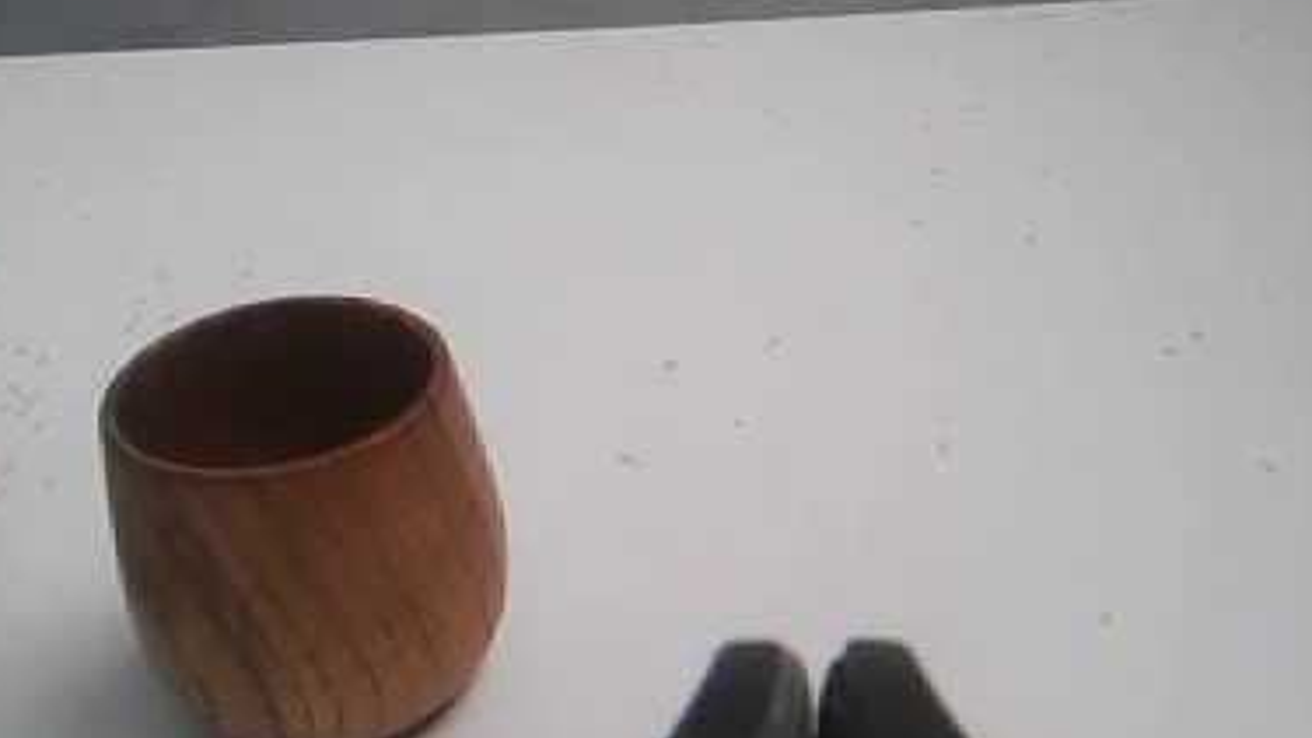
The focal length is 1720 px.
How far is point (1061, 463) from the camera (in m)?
0.44
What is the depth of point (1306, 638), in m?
0.38
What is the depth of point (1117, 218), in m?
0.55
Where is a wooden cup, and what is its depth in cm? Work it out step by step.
Location: (306, 512)
Opposite edges: (124, 571), (490, 479)
Apparent span = √((490 − 124)² + (571 − 479)²) = 377 px
Real span ≈ 7.2 cm
Distance from the camera = focal length × real span / apparent span = 1720 × 7.2 / 377 = 32.8 cm
